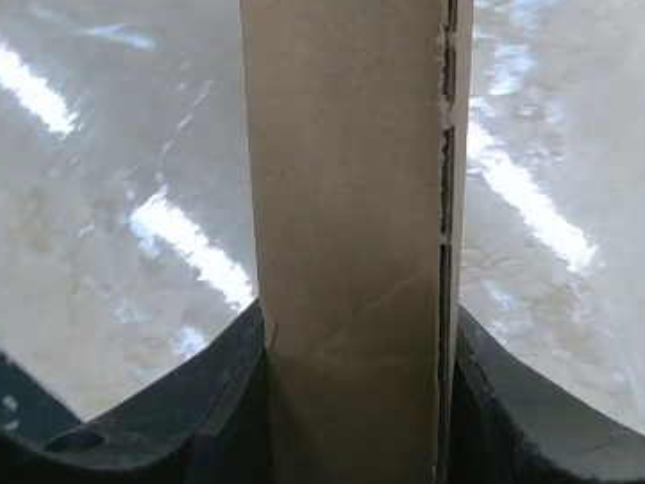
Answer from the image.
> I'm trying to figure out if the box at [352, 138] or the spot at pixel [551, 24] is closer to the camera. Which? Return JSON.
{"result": "box at [352, 138]"}
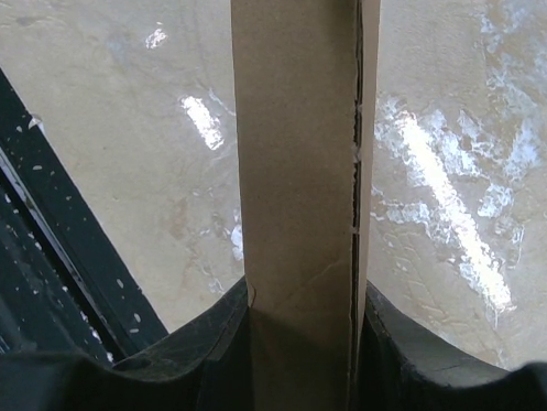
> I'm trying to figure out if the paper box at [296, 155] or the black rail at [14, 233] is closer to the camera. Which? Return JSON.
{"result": "paper box"}
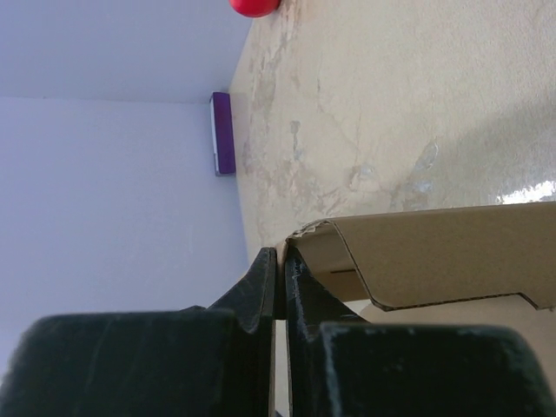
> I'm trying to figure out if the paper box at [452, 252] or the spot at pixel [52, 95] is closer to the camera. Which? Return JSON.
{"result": "paper box at [452, 252]"}
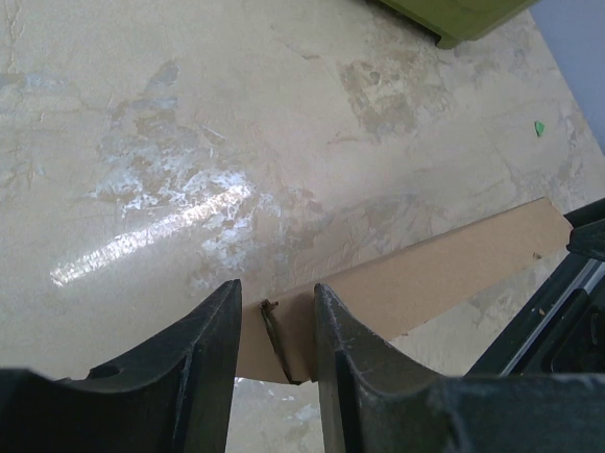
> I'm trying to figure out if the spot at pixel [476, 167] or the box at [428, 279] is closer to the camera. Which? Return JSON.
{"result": "box at [428, 279]"}
